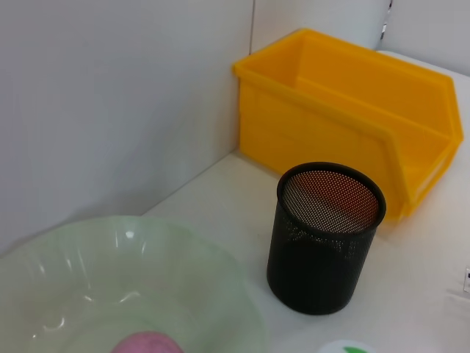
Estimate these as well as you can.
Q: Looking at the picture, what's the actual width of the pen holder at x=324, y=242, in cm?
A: around 7.5 cm
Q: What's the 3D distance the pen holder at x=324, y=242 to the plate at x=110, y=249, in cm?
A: around 17.6 cm
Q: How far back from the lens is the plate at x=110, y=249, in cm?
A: around 37.5 cm
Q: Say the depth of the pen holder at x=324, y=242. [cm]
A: around 32.4 cm
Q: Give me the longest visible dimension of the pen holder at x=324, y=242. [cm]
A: around 12.8 cm
